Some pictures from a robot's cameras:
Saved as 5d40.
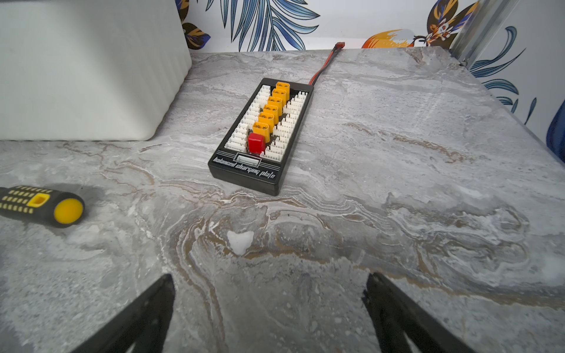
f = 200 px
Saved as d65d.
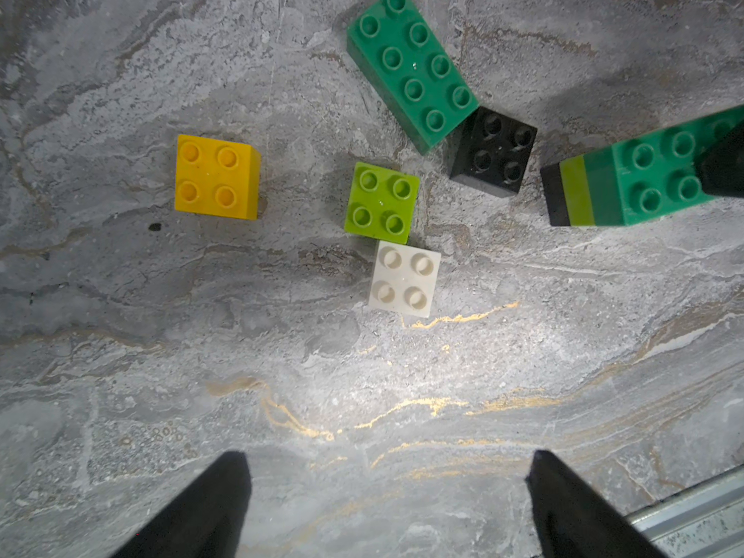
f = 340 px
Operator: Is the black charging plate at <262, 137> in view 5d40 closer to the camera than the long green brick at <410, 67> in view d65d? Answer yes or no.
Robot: no
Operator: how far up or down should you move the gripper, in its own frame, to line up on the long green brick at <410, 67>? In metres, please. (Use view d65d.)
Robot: up 0.100 m
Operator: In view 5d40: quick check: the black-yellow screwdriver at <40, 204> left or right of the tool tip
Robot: left
